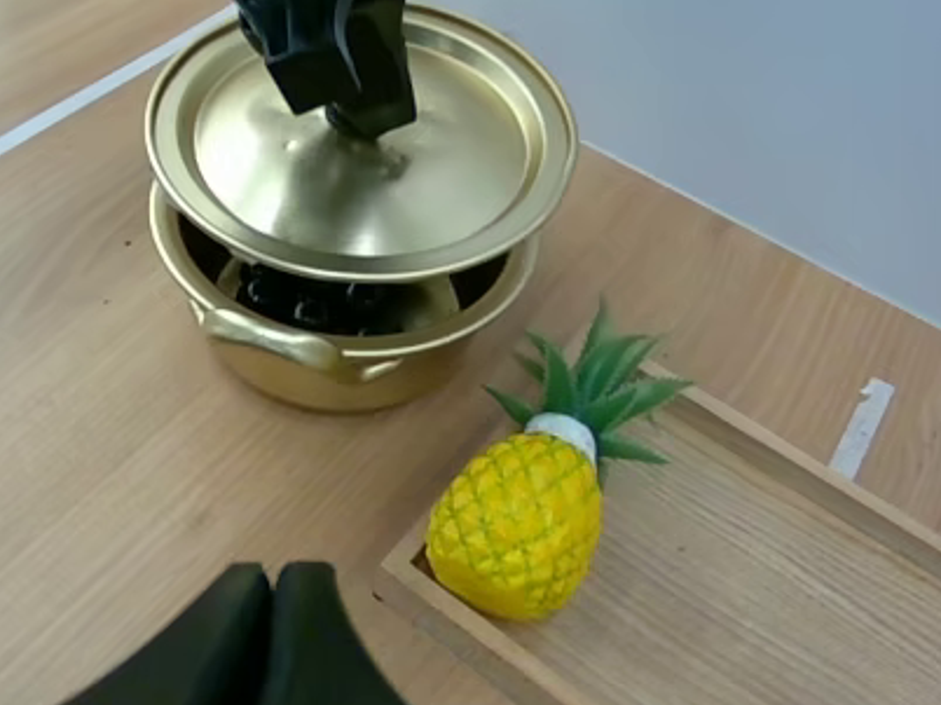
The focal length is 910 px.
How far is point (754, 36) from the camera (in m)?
0.444
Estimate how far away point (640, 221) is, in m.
0.508
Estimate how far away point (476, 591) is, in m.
0.317
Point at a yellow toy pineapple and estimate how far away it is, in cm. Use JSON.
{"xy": [511, 535], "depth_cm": 30.5}
